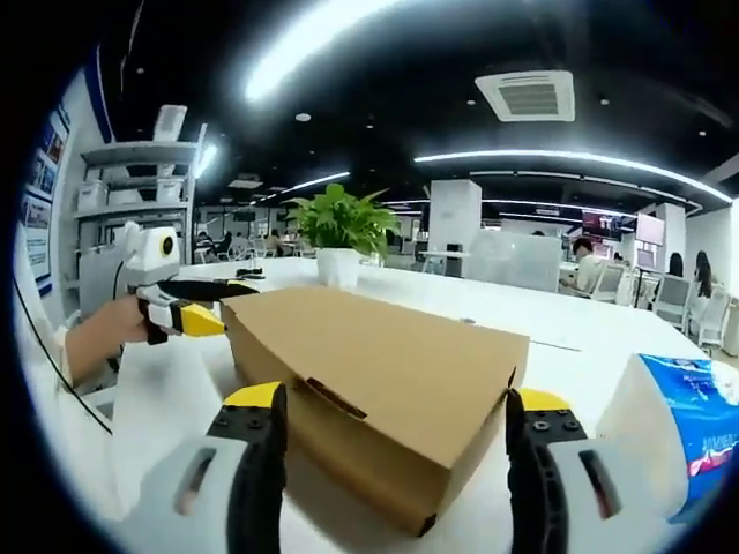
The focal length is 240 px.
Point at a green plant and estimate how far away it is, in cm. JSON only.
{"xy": [337, 219], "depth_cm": 69.9}
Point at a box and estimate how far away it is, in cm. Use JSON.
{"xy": [396, 389], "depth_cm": 10.0}
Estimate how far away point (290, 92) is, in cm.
200.9
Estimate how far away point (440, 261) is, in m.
4.470
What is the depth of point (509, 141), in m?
2.760
